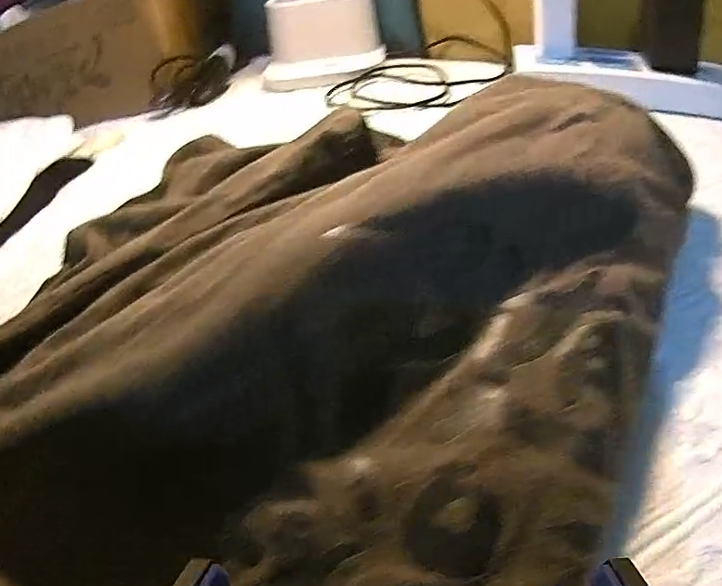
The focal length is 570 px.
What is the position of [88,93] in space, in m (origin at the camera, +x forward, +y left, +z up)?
(0.474, 0.251, 0.197)

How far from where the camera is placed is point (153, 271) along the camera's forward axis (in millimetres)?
189

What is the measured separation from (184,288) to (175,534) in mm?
68

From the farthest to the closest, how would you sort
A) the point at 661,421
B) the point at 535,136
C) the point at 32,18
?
the point at 32,18, the point at 535,136, the point at 661,421

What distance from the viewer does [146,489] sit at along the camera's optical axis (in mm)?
136

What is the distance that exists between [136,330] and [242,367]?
0.04 m

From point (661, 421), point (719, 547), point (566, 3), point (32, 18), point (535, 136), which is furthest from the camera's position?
point (32, 18)

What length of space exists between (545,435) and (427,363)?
3.8 cm

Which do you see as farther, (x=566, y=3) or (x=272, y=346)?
(x=566, y=3)

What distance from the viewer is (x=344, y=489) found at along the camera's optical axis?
0.13 meters

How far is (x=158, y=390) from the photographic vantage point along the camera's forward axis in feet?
0.46

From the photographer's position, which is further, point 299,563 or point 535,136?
point 535,136

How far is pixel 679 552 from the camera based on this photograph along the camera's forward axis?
0.12 meters

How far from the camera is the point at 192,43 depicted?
0.48 metres

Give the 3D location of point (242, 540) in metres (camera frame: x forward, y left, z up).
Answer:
(0.130, 0.030, -0.060)

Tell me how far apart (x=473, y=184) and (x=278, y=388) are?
86mm

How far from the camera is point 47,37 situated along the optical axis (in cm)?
43.7

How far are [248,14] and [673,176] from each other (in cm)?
45.6

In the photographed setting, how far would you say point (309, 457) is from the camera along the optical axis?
0.14 meters

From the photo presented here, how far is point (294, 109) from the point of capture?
0.41 m

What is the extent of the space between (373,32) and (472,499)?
45.0 centimetres

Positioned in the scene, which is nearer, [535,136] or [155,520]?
[155,520]

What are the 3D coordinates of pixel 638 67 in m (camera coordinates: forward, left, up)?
(0.355, -0.188, 0.171)
